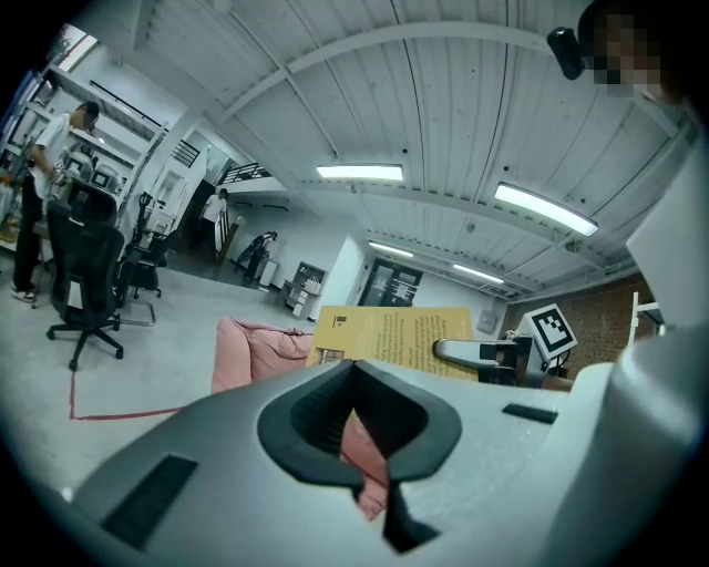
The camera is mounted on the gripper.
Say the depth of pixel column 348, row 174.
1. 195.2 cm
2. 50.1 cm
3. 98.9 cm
1.
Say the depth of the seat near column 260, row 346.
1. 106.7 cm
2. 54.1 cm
2.
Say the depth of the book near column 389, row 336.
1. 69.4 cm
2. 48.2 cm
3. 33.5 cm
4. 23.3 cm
4.
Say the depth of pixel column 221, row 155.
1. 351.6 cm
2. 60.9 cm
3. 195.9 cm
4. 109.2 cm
1.
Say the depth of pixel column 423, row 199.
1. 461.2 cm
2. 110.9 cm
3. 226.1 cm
3.
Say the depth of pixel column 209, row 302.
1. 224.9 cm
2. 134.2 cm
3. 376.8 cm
1.
